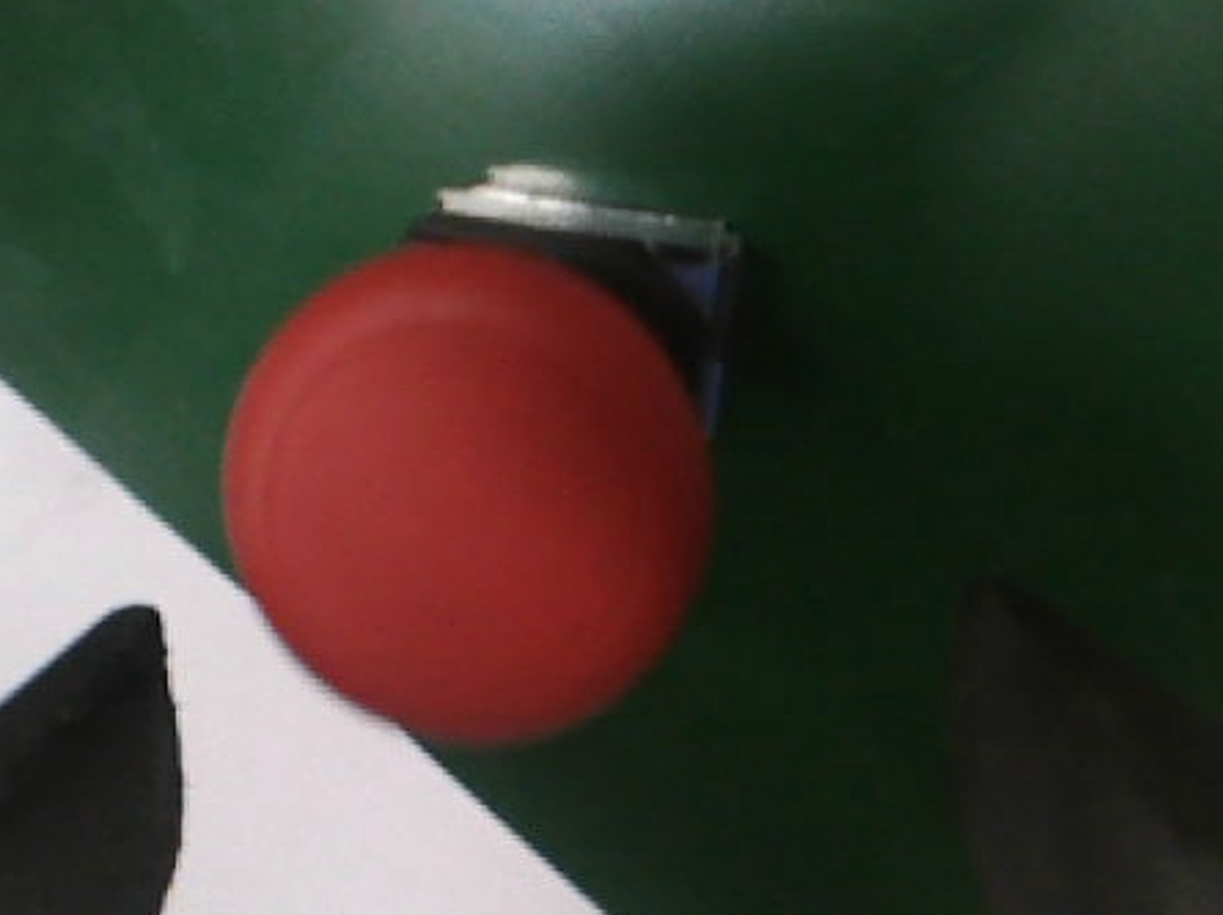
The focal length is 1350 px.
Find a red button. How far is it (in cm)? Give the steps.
Position in the image: (468, 471)
Edges: (295, 314), (647, 666)
Size in pixels = sqrt((647 - 295)^2 + (666 - 314)^2) = 498 px
True size: about 3.9 cm
Depth = focal length * true size / size in pixels = 1350 * 3.9 / 498 = 10.6 cm
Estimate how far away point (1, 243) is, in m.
0.183
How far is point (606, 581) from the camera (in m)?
0.102
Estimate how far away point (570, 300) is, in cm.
10.8
